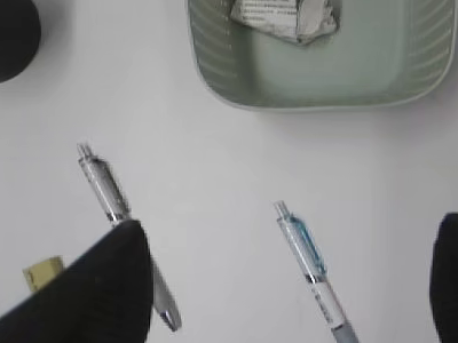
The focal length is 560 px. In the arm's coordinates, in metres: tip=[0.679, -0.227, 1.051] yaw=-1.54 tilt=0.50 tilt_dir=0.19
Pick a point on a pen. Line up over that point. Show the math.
Pen: at (294, 231)
Spot straight below the gripper: (320, 203)
Gap right in the picture ~ -0.018 m
Gap up in the picture ~ -0.018 m
Picture right, in the arm's axes = (cos(yaw), sin(yaw)) = (cos(-1.54), sin(-1.54)) = (0.031, -1.000)
Picture up, in the arm's axes = (-sin(yaw), cos(yaw)) = (1.000, 0.031)
Move = gap right * picture right + gap up * picture up = -0.018 * (0.031, -1.000) + (-0.018) * (1.000, 0.031) = (-0.019, 0.017) m
Goal = tip + move = (0.679, -0.227) + (-0.019, 0.017) = (0.660, -0.210) m
Distance to move = sqrt((-0.019)**2 + 0.017**2) = 0.025 m
Already lined up (within 0.02 m)? 0.025 >= 0.02, so no
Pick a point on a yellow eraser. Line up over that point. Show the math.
Yellow eraser: at (46, 269)
Spot straight below the gripper: (320, 203)
Gap right in the picture ~ -0.187 m
Gap up in the picture ~ -0.042 m
Picture right, in the arm's axes = (cos(yaw), sin(yaw)) = (cos(-1.54), sin(-1.54)) = (0.031, -1.000)
Picture up, in the arm's axes = (-sin(yaw), cos(yaw)) = (1.000, 0.031)
Move = gap right * picture right + gap up * picture up = -0.187 * (0.031, -1.000) + (-0.042) * (1.000, 0.031) = (-0.048, 0.186) m
Goal = tip + move = (0.679, -0.227) + (-0.048, 0.186) = (0.631, -0.041) m
Distance to move = sqrt((-0.048)**2 + 0.186**2) = 0.192 m
Already lined up (within 0.02 m)? 0.192 >= 0.02, so no
